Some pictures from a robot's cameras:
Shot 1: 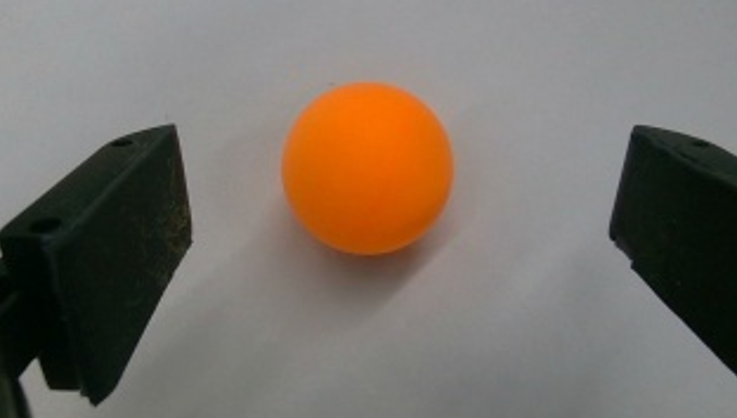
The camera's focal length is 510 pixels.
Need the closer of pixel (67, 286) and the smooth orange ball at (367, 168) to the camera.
Pixel (67, 286).
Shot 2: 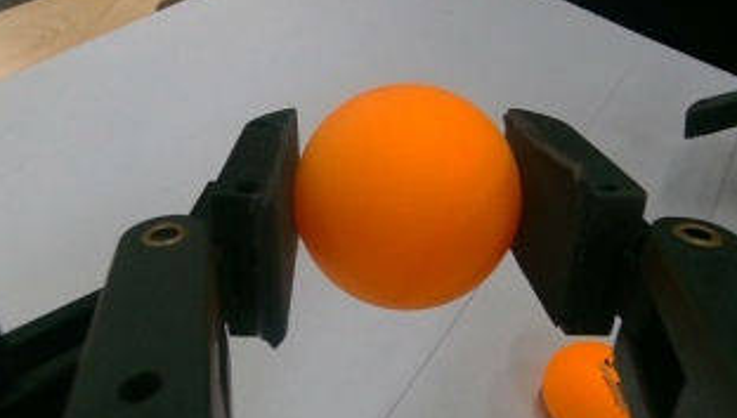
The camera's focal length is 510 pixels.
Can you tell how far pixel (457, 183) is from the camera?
About 3.7 inches.
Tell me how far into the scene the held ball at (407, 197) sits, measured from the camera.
About 3.7 inches.
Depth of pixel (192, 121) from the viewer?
About 12.2 inches.
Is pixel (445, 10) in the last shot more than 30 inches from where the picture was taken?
No.
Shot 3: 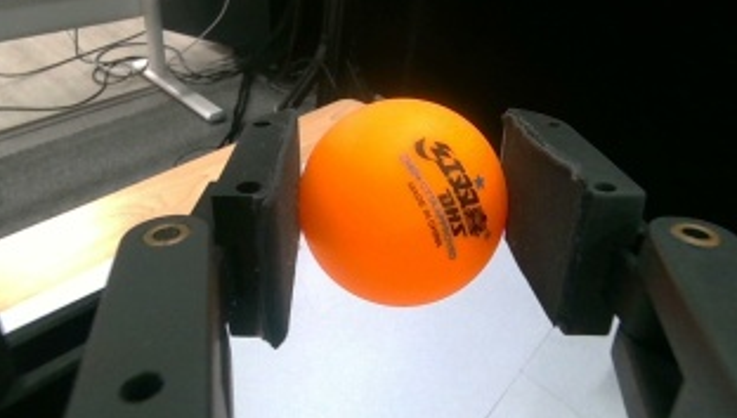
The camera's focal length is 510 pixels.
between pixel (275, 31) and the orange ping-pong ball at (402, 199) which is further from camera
Pixel (275, 31).
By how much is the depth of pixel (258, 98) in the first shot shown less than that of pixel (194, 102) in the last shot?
68.2 inches.
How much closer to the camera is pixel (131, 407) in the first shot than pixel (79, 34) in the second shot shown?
10.3 inches.
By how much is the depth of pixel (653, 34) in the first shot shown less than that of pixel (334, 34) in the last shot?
56.3 inches.
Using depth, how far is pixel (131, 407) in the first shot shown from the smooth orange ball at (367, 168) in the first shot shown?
About 3.0 inches.
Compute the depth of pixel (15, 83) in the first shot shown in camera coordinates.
About 5.7 inches.
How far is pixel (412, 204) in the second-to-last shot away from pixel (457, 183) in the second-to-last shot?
About 0.4 inches.
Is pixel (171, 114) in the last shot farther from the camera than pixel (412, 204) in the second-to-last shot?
Yes.
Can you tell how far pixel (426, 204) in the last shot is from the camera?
About 3.9 inches.
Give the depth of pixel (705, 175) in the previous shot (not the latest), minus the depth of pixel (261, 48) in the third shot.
-62.1 inches.
